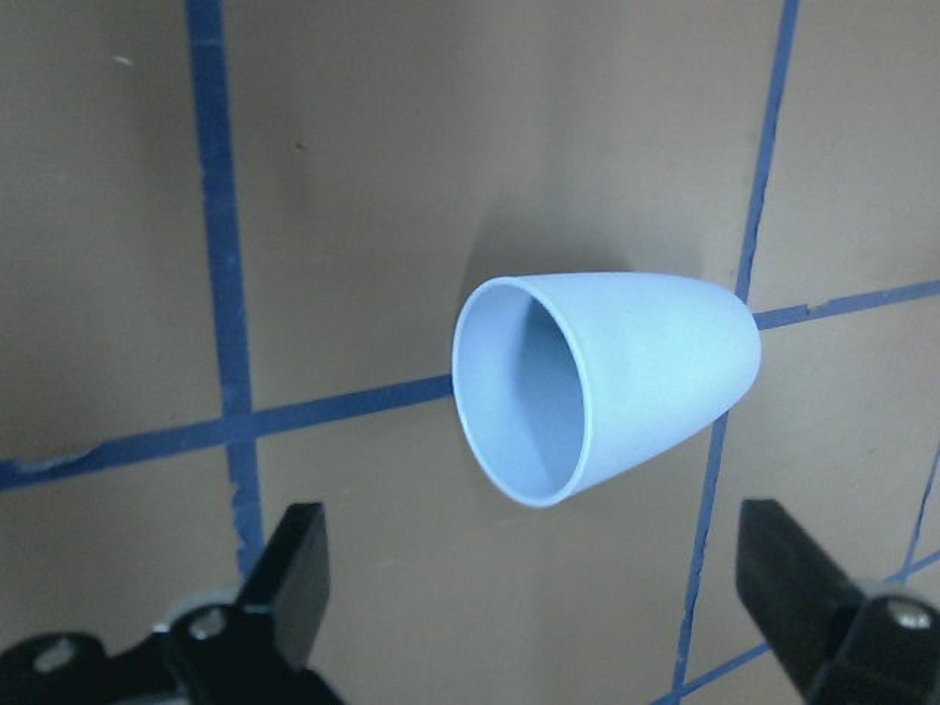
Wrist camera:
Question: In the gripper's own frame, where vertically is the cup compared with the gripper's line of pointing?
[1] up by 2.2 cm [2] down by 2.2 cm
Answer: [1]

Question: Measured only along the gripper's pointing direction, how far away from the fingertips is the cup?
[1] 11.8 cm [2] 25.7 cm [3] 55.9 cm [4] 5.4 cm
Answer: [4]

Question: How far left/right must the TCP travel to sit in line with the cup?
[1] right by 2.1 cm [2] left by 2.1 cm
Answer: [1]

